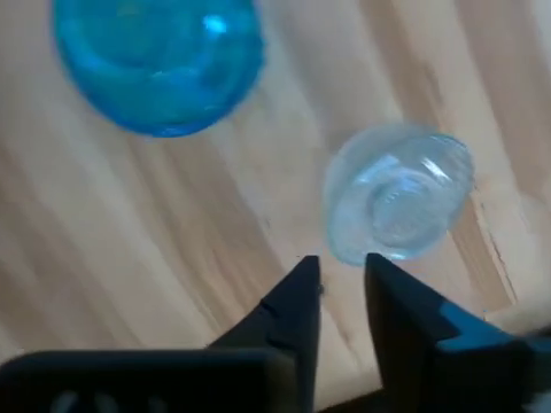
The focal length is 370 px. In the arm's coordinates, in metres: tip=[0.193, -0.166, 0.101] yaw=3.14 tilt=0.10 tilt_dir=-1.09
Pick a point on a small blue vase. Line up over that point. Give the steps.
Small blue vase: at (163, 56)
Where the gripper would land: (334, 186)
Offset right in the picture ≈ -0.056 m
Offset up in the picture ≈ 0.061 m
Picture right, in the arm's axes = (cos(yaw), sin(yaw)) = (cos(3.14), sin(3.14)) = (-1.000, 0.002)
Picture up, in the arm's axes = (-sin(yaw), cos(yaw)) = (-0.002, -1.000)
Move = offset right · picture right + offset up · picture up = -0.056 · (-1.000, 0.002) + 0.061 · (-0.002, -1.000) = (0.056, -0.061) m
Target = tip + move = (0.193, -0.166) + (0.056, -0.061) = (0.249, -0.227) m
Distance to move = √(0.056² + (-0.061)²) = 0.083 m
Lined up before moving (within 0.02 m)? 0.083 ≥ 0.02, so no
